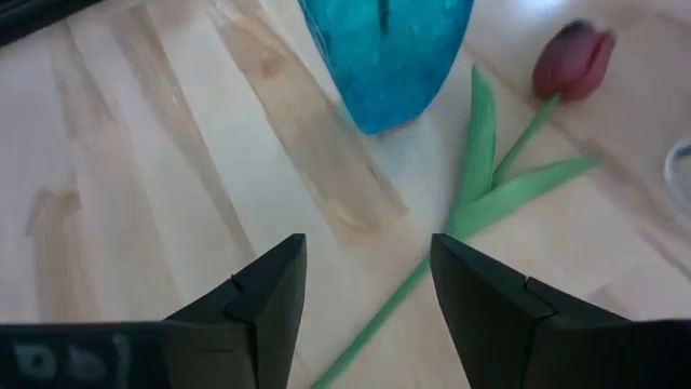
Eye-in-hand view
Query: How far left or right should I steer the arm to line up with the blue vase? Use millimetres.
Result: right: 7mm
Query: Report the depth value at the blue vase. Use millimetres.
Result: 143mm
